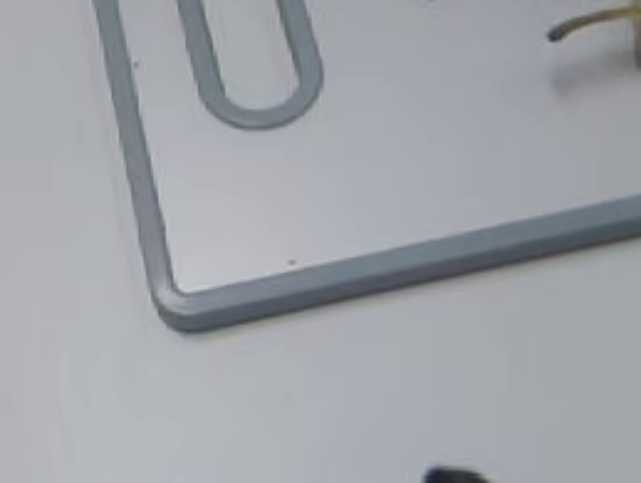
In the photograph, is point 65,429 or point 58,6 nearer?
point 65,429

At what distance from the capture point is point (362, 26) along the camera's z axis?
0.39 meters

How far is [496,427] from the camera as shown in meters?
0.34

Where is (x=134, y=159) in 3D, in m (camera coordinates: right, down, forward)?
(-0.057, -0.025, 0.373)

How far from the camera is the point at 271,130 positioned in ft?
1.23

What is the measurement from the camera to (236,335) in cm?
35.2

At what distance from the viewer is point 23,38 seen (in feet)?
1.31

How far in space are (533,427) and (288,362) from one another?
68mm

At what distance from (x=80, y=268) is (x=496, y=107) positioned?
0.13m

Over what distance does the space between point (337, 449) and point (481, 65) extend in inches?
5.05

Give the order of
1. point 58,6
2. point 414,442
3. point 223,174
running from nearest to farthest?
point 414,442, point 223,174, point 58,6

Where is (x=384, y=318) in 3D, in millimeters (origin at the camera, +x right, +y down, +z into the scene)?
(18, 22, 355)

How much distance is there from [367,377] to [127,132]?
10.7 cm

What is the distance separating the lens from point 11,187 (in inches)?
14.71

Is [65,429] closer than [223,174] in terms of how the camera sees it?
Yes

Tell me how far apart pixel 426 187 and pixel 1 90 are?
0.14 metres

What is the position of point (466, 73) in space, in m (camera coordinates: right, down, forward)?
(0.044, -0.052, 0.383)

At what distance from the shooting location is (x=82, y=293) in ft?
1.17

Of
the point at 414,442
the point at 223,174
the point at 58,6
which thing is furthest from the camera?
the point at 58,6

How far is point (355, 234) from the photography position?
360mm

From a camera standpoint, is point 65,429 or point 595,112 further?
point 595,112

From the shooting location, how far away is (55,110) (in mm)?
386

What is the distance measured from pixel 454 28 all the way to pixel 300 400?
12.9 centimetres
